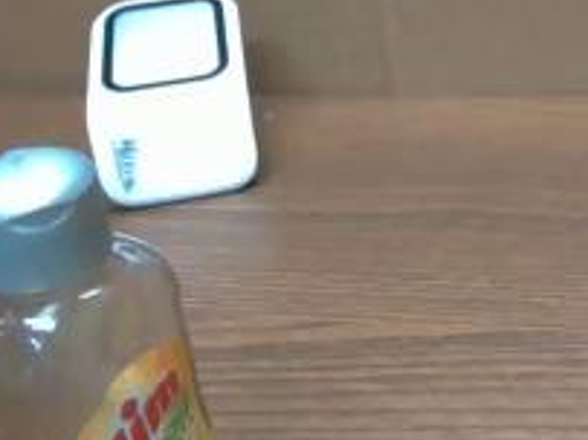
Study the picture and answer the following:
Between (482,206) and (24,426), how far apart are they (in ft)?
1.01

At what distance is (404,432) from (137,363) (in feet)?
0.50

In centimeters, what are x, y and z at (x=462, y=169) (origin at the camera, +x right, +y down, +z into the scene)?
(9.8, -2.9, 54.2)

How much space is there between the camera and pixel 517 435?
357 millimetres

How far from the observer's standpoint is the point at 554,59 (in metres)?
0.60

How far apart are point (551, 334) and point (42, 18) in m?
0.49

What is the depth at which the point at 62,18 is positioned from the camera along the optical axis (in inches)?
28.51

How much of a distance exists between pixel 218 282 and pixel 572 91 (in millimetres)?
278

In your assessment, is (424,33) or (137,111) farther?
(424,33)

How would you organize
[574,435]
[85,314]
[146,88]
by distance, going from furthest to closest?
1. [146,88]
2. [574,435]
3. [85,314]

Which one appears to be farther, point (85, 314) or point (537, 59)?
point (537, 59)

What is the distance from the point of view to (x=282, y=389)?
1.333 feet

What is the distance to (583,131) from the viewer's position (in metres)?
0.56

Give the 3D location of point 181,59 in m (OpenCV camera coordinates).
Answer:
(-0.064, -0.095, 0.564)

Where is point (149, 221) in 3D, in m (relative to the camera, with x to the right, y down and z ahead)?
(-0.078, -0.001, 0.551)

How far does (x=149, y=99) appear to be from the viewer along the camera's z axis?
547mm

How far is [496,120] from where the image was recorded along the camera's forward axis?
1.944 feet

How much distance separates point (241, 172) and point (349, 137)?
84 mm

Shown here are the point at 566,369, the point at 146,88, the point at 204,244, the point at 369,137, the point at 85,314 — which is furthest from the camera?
the point at 369,137

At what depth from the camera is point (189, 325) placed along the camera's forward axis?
0.46m

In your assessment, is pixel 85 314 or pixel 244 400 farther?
pixel 244 400

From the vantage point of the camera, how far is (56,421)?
24.7 centimetres

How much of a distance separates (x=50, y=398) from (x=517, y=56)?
0.45 m
